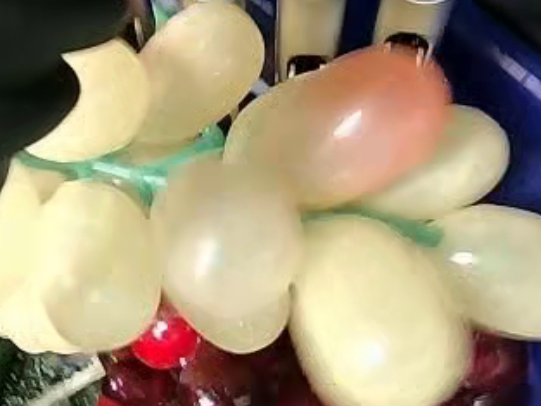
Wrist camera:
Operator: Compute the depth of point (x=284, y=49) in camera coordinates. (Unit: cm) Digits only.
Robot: 13.2
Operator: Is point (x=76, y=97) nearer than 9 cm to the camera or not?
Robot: yes
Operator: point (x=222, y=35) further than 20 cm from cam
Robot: no
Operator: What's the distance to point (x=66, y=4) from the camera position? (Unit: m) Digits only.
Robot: 0.056
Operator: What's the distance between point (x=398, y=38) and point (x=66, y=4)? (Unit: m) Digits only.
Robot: 0.082
